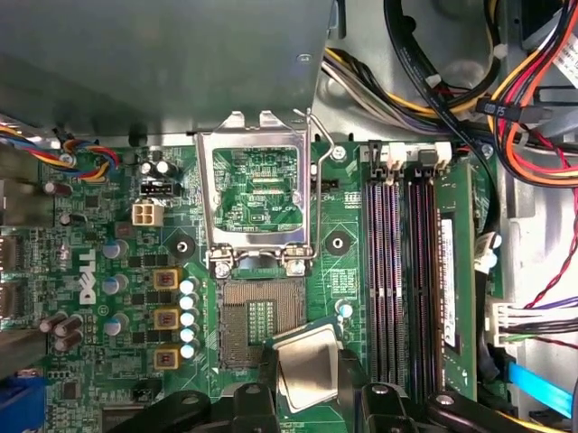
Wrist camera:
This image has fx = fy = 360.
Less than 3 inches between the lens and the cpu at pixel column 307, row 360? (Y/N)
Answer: N.
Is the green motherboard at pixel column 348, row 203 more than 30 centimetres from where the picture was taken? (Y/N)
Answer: N.
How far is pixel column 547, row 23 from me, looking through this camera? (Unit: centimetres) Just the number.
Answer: 16.6
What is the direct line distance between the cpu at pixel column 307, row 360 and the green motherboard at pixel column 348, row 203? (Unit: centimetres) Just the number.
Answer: 7.6
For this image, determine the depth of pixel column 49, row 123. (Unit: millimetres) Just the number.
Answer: 162
